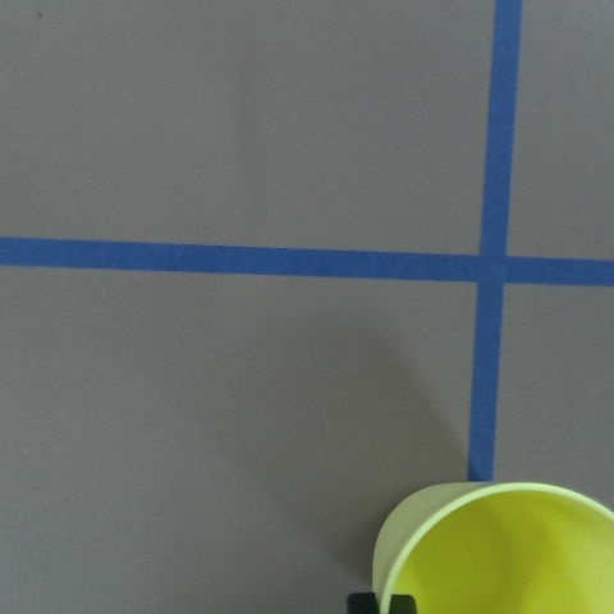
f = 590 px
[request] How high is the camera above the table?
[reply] Roughly 22.8 cm.
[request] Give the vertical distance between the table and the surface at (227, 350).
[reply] Roughly 0.0 cm.
